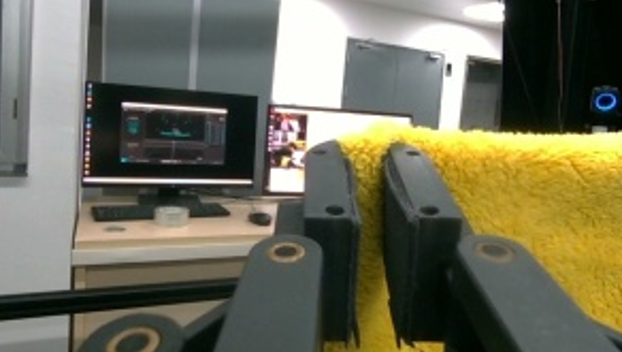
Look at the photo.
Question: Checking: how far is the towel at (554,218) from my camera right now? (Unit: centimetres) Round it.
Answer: 13 cm, roughly.

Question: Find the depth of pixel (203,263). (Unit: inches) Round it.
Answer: It's about 53 in away.

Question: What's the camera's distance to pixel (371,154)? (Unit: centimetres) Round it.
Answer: Approximately 10 cm.

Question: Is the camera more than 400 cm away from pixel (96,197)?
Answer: no

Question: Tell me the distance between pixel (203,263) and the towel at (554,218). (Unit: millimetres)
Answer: Straight line: 1282 mm.

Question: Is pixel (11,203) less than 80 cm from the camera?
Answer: no

